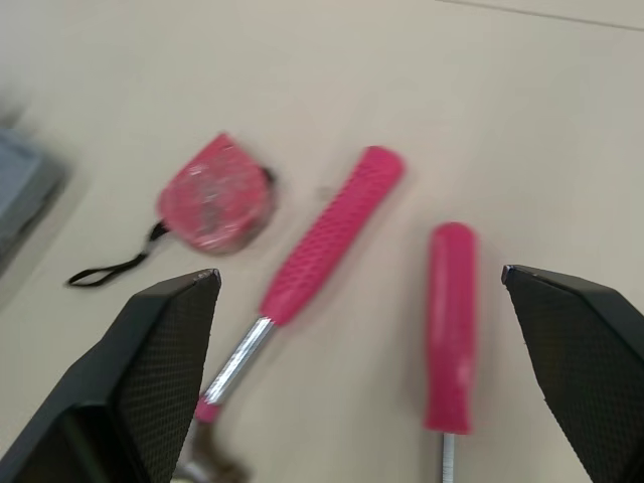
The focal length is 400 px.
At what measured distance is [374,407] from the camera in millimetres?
168

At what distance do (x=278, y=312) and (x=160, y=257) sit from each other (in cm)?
8.6

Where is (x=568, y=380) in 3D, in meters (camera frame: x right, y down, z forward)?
(0.047, 0.027, 0.075)

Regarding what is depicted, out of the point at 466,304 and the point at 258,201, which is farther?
the point at 258,201

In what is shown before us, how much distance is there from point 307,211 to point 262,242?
29mm

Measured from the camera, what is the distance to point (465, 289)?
16.3 centimetres

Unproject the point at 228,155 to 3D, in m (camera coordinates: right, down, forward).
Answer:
(-0.051, -0.046, 0.215)

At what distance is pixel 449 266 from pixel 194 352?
0.382ft

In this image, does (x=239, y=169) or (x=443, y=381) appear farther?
(x=239, y=169)

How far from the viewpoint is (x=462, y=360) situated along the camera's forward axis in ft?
0.50

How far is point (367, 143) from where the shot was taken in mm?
223

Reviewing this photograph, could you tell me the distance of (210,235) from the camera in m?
0.21

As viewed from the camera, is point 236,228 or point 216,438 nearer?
point 216,438

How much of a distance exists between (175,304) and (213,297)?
2.4 centimetres

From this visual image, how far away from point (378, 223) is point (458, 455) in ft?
0.35

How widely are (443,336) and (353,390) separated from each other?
0.153 ft

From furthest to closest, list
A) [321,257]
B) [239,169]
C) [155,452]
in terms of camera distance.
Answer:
1. [239,169]
2. [321,257]
3. [155,452]

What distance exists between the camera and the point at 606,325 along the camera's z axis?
6.6cm

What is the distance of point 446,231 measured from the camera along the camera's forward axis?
0.568ft

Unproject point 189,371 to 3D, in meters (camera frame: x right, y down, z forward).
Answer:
(-0.027, 0.026, 0.080)

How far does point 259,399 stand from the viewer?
18.0 cm

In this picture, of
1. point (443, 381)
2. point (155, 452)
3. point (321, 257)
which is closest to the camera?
point (155, 452)

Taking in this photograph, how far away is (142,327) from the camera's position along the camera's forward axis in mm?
67
